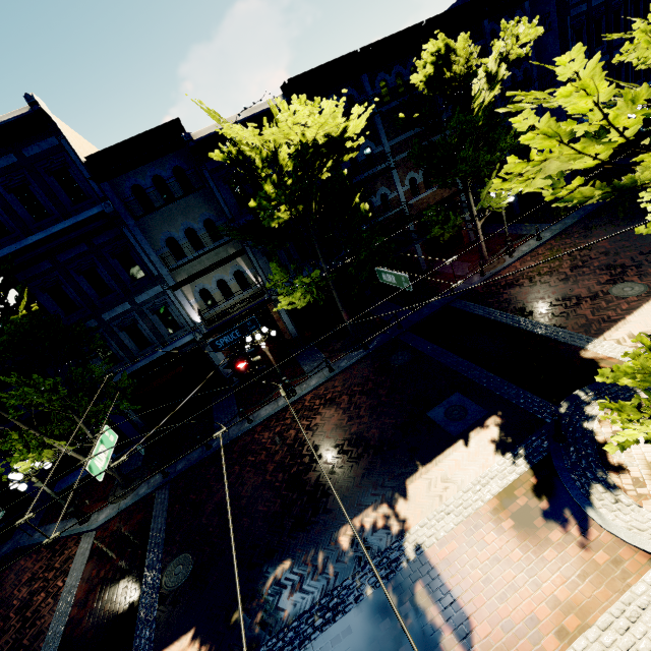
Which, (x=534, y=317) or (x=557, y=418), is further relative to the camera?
(x=534, y=317)

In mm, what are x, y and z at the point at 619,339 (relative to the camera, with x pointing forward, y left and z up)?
(10219, -9245, -431)

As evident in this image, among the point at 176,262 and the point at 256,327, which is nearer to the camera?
the point at 256,327

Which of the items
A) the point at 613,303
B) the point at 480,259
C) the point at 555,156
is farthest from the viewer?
the point at 480,259

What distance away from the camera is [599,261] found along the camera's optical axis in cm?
1400

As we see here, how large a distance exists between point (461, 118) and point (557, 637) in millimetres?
15132

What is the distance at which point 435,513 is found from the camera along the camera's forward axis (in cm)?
812

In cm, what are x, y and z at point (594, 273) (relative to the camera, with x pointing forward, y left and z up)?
(1350, -1116, 217)

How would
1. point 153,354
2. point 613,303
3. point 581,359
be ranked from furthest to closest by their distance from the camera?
1. point 153,354
2. point 613,303
3. point 581,359

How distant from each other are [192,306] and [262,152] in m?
9.25

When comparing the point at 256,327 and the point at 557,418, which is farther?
the point at 256,327

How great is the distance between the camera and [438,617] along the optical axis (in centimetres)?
644

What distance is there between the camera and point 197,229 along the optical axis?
15656 millimetres

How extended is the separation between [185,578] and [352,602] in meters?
5.31

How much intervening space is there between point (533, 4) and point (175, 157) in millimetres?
22722

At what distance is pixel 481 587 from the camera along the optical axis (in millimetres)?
6562

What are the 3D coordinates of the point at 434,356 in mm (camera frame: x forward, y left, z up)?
(13242, -4449, -1262)

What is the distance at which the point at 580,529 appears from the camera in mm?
6688

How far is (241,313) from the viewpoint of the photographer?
17.0 meters

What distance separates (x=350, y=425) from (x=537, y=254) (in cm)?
1320

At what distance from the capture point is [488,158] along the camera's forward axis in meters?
13.5

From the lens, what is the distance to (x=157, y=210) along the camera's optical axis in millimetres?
14609

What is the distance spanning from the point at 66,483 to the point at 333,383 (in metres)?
14.7
